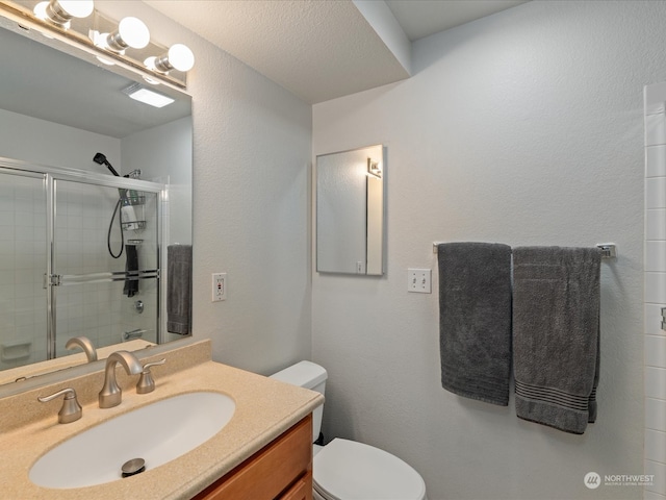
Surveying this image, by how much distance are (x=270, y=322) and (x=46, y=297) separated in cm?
89

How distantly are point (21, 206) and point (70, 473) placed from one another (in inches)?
26.9

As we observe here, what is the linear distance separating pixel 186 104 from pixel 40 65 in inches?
16.7

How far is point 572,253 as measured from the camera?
45.7 inches

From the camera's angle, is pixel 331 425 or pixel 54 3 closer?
pixel 54 3

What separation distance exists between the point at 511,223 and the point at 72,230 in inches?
61.9

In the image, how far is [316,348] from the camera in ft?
6.22

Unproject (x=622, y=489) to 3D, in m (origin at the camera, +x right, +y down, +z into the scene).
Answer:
(1.05, 0.87, 1.17)

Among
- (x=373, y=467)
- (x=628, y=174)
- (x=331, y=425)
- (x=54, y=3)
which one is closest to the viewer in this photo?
(x=54, y=3)

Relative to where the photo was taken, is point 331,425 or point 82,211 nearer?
point 82,211

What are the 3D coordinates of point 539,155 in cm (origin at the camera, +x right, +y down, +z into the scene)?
(83, -38, 129)

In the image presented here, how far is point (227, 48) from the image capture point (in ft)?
4.45

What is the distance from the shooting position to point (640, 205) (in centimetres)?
113

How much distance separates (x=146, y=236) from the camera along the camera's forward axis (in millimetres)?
1158

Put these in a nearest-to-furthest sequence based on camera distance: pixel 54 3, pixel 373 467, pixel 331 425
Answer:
pixel 54 3, pixel 373 467, pixel 331 425

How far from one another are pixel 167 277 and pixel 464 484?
61.8 inches

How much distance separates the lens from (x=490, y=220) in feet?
4.56

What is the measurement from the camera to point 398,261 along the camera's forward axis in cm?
162

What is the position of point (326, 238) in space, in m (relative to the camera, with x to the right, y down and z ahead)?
(-0.04, -0.07, 1.83)

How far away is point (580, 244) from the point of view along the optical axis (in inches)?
48.2

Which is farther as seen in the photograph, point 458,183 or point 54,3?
point 458,183

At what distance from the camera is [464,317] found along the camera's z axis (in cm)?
135

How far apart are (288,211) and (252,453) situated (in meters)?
1.19
